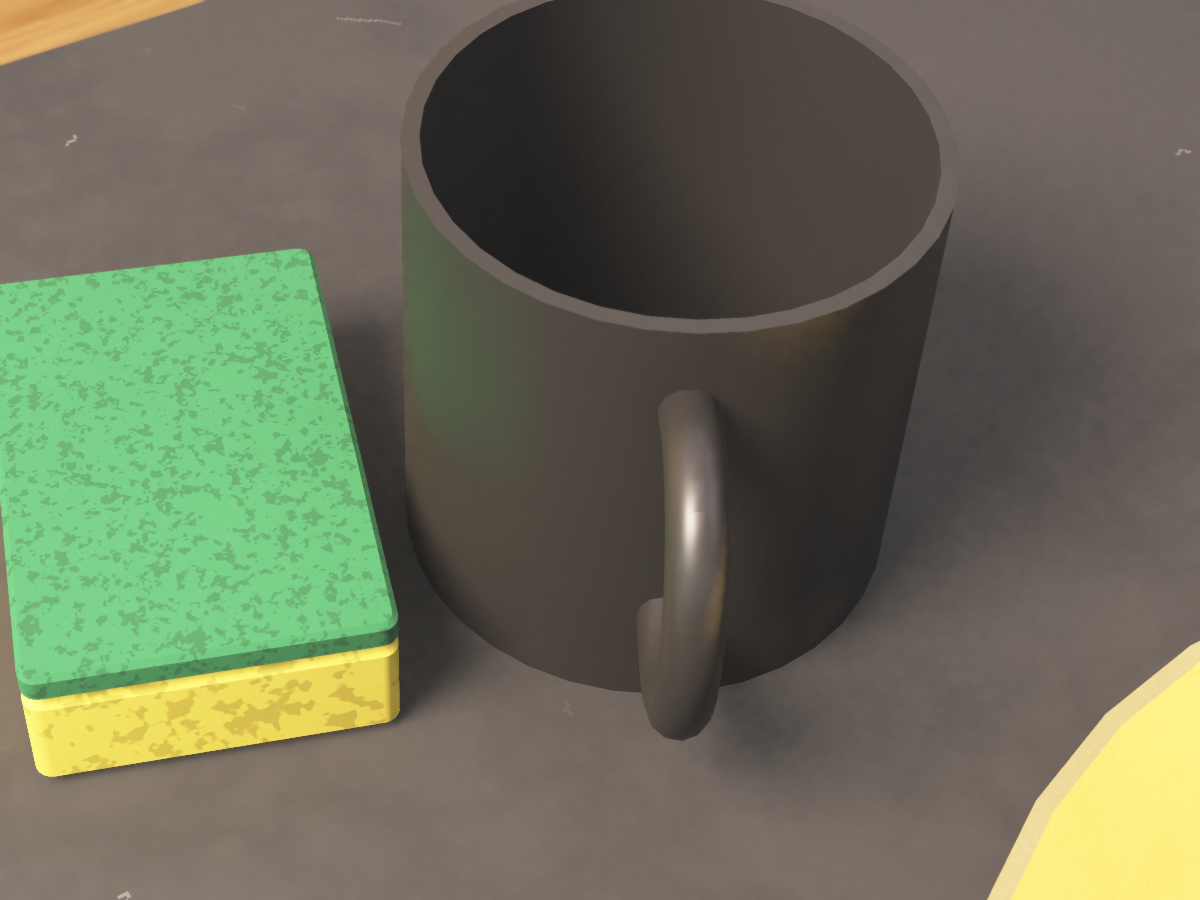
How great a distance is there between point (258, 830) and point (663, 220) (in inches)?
5.54

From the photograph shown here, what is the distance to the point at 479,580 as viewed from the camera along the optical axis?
0.404 meters

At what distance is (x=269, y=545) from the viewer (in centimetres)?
39.0

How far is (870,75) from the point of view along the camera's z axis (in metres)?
0.397

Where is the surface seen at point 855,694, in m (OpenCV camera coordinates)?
(0.045, 0.044, 0.410)

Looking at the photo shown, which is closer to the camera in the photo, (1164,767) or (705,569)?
(705,569)

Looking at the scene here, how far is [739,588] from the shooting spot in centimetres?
39.0

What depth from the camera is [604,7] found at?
405mm

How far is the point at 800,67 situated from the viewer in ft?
1.339

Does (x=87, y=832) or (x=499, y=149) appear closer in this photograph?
(x=87, y=832)

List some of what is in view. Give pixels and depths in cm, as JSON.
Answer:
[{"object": "sponge", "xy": [186, 515], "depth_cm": 39.3}]

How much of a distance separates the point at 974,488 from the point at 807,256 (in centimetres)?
5.6

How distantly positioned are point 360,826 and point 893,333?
0.121 m

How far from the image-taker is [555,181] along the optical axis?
1.410 ft

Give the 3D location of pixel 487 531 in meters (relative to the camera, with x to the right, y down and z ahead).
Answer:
(-0.019, 0.014, 0.392)

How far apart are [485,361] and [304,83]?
0.584ft

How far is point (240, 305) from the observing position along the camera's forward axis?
16.91 inches

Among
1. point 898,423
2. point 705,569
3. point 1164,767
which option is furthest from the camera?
point 898,423
